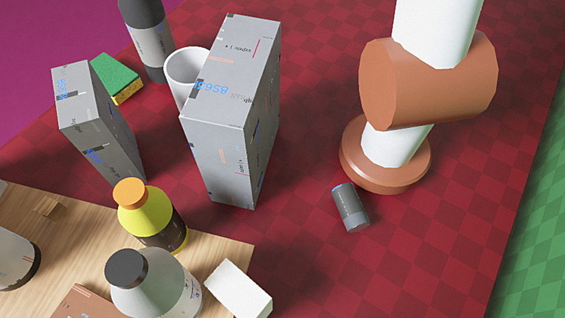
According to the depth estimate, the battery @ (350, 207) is 46 centimeters from the camera.
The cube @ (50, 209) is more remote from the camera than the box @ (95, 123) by 8 centimeters.
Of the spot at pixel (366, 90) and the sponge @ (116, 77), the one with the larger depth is the sponge @ (116, 77).
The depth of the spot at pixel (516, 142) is 56 centimeters.
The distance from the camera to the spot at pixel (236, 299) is 34 centimeters.
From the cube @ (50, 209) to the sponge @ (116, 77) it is 23 centimeters.
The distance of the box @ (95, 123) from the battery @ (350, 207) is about 32 centimeters.
